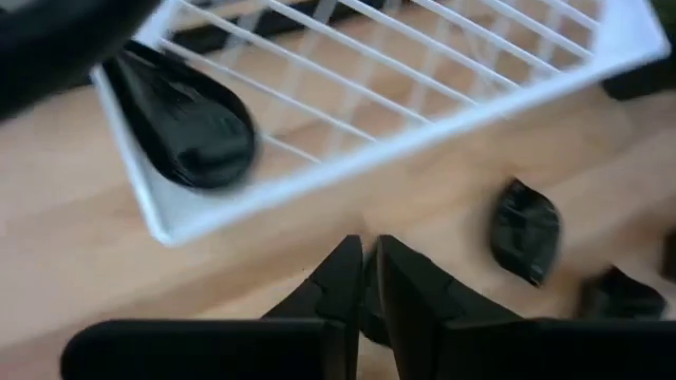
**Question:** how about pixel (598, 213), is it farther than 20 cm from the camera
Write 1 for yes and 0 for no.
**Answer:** 1

